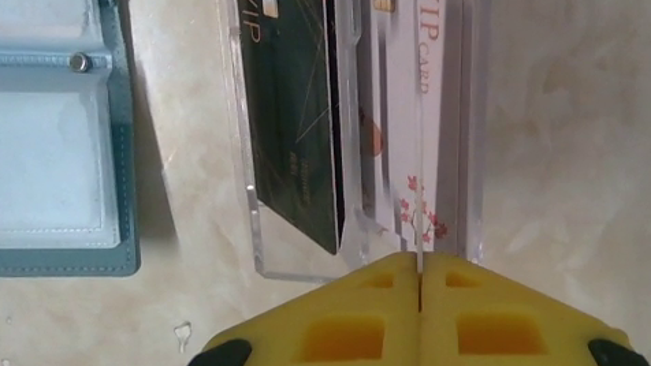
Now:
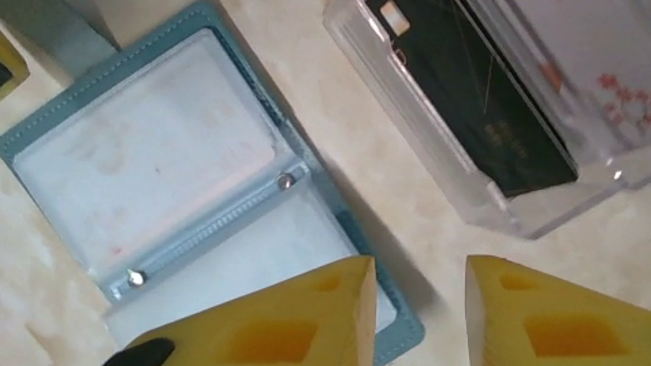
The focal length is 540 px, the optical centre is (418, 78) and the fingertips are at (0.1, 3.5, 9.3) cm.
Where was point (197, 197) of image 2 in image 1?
out of view
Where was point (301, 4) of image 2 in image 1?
out of view
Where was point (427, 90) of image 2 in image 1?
[258, 83]
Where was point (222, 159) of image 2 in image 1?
[18, 2]
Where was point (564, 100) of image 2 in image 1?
[375, 166]
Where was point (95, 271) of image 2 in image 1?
out of view
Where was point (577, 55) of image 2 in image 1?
[405, 147]
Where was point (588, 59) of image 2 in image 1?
[412, 157]
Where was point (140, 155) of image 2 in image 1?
out of view
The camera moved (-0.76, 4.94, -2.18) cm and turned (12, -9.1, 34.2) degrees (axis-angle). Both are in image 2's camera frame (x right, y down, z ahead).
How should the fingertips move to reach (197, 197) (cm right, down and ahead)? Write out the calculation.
Match in image 1: out of view, so can't triangulate
Depth by eye ≈ 20.6 cm
Right of the camera = (x − centre x) × depth / focal length = (197 − 418) × 20.6 / 540 = -8.4 cm
Down from the camera = (y − centre y) × depth / focal length = (197 − 78) × 20.6 / 540 = 4.5 cm
From the fingertips = (right, down, depth) − fingertips = (-8.4, 4.5, 20.6) − (0.1, 3.5, 9.3) = (-8.5, 1.0, 11.3) cm
Between the fingers? no
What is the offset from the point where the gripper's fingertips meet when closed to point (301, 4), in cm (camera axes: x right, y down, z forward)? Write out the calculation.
Match in image 1: out of view, so can't triangulate
Depth by eye ≈ 21.1 cm
Right of the camera = (x − centre x) × depth / focal length = (301 − 418) × 21.1 / 540 = -4.6 cm
Down from the camera = (y − centre y) × depth / focal length = (4 − 78) × 21.1 / 540 = -2.9 cm
From the fingertips = (right, down, depth) − fingertips = (-4.6, -2.9, 21.1) − (0.1, 3.5, 9.3) = (-4.7, -6.4, 11.8) cm
Between the fingers? no
